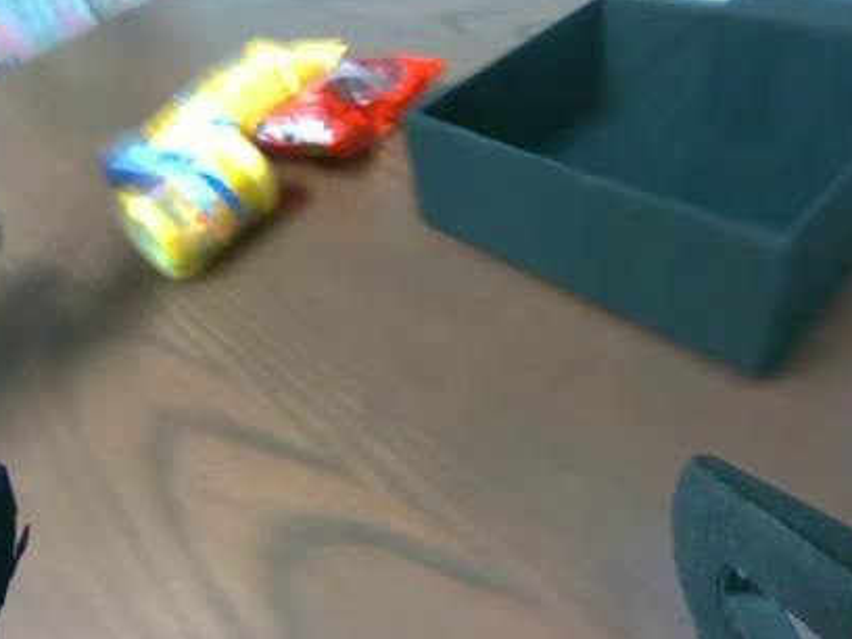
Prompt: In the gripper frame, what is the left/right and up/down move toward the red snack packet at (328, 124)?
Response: 0.007 meters left, 0.037 meters down

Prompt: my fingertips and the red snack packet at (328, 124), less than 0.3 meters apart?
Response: no

